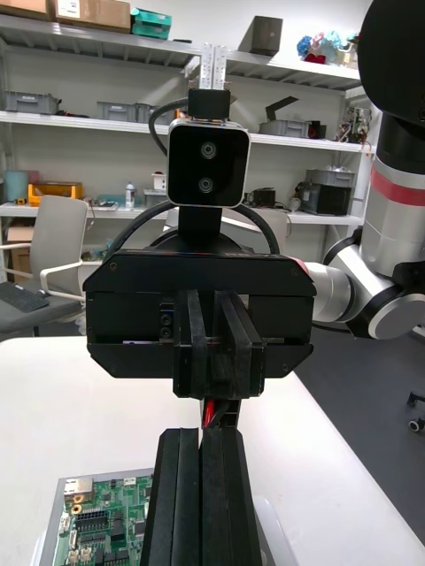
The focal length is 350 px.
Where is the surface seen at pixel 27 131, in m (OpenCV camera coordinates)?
(-1.406, -1.162, 2.650)

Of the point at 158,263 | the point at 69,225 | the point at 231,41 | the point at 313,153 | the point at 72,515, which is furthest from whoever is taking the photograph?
the point at 313,153

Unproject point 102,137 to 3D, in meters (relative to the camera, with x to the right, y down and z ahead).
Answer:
(-0.862, -1.162, 2.778)

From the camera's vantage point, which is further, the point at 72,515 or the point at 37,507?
the point at 37,507

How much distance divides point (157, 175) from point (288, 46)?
1.48 m

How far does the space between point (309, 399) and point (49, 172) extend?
276.4 cm

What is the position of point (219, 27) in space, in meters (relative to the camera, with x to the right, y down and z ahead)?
(0.073, -1.950, 2.631)

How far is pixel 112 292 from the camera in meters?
0.16

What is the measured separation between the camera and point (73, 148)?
9.049ft

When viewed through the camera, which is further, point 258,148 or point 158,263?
point 258,148

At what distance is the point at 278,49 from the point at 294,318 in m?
2.73

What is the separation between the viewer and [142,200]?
9.744 ft

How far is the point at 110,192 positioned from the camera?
9.604ft

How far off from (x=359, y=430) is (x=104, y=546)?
5.861ft

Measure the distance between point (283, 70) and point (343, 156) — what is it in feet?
3.41

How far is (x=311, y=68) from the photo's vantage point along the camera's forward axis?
253.7cm

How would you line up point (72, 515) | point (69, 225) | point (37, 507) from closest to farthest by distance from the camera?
point (72, 515) < point (37, 507) < point (69, 225)

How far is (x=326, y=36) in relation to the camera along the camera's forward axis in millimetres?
2556

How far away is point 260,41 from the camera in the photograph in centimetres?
231.5

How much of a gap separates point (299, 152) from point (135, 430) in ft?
10.34

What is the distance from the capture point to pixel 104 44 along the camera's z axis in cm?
232.3

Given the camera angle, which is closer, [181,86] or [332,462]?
[332,462]

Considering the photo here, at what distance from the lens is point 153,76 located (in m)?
2.74
